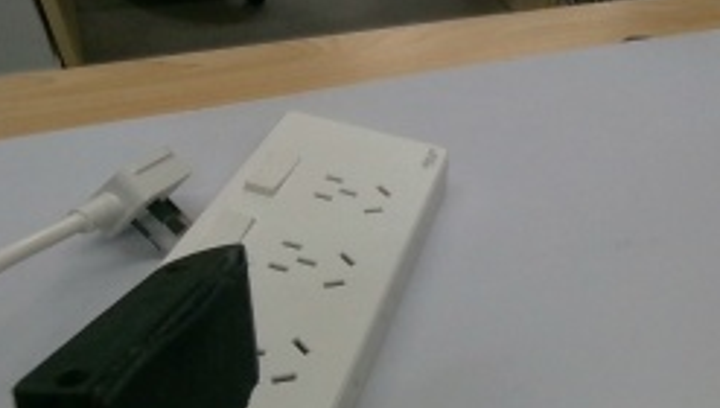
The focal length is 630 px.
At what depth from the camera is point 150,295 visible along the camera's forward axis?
8.1 centimetres

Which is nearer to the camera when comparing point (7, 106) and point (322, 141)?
point (322, 141)

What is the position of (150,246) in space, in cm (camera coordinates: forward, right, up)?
(29.3, -9.0, -1.9)

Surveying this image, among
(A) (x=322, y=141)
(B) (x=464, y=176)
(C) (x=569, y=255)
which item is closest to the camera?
(C) (x=569, y=255)

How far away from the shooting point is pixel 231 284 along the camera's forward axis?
0.087 metres

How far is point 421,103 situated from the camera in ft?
1.251

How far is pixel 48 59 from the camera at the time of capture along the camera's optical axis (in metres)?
1.387

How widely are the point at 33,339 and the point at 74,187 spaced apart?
0.284 feet

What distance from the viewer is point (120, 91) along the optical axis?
1.376 ft

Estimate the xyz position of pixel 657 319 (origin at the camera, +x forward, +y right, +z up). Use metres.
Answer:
(0.261, 0.131, -0.051)

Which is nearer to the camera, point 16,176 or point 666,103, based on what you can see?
point 16,176

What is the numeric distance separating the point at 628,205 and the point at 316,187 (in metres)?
0.163

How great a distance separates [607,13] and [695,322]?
1.172ft

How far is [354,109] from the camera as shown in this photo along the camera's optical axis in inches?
14.79

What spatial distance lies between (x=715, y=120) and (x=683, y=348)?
19.5 centimetres

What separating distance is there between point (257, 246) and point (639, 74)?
30.1 cm

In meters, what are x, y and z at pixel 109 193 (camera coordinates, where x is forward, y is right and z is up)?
(0.270, -0.098, 0.004)

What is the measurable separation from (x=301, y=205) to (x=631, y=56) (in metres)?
0.291

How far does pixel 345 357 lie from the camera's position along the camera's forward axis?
8.71 inches

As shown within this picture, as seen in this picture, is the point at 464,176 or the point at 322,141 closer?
the point at 322,141

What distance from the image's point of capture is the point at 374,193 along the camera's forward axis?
28.5cm

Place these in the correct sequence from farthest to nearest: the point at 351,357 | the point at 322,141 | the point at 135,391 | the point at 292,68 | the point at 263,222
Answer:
the point at 292,68 > the point at 322,141 > the point at 263,222 > the point at 351,357 > the point at 135,391

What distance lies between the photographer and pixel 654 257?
0.290 meters
